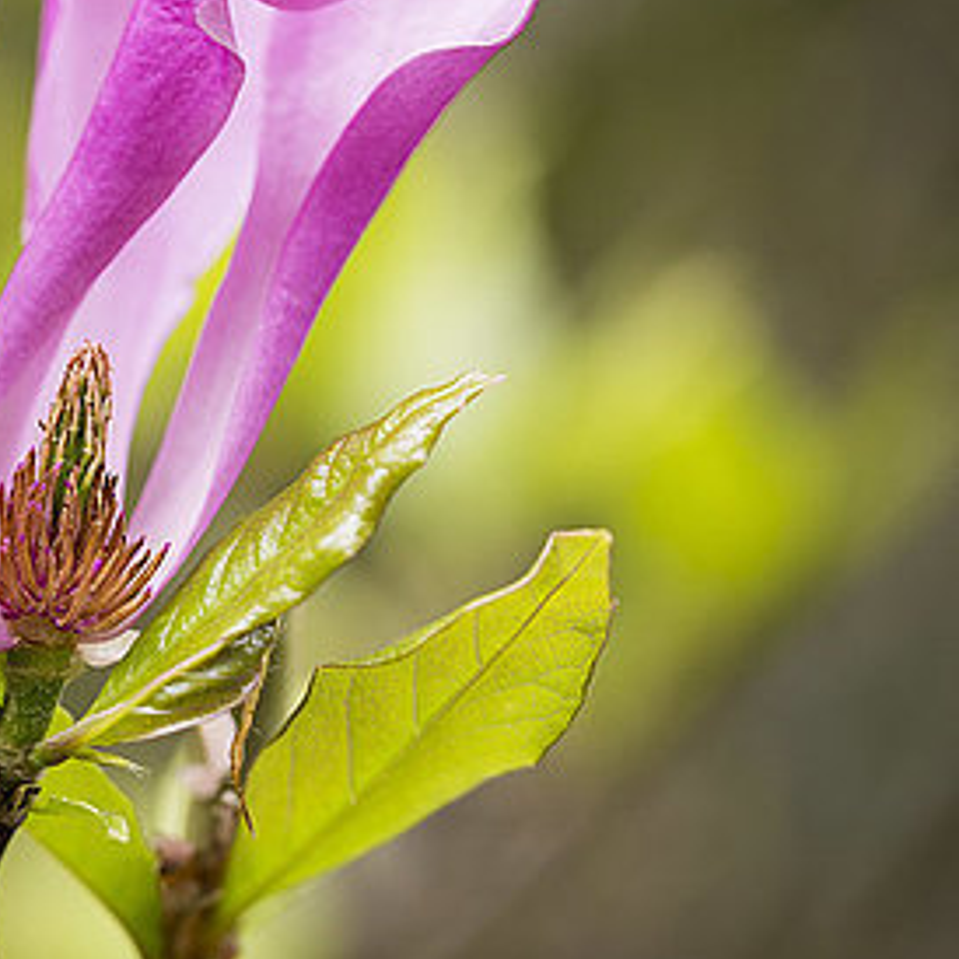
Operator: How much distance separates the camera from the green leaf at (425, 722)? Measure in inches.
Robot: around 11.1in
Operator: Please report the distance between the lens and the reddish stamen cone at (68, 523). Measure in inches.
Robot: around 10.4in
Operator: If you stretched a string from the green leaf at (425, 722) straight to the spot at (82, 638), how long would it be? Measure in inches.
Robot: around 1.3in
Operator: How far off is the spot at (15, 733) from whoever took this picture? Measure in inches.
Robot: around 10.4in
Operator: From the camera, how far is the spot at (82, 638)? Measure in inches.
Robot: around 10.4in
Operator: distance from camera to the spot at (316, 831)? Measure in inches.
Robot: around 11.3in
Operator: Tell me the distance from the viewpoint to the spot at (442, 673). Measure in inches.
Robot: around 10.9in
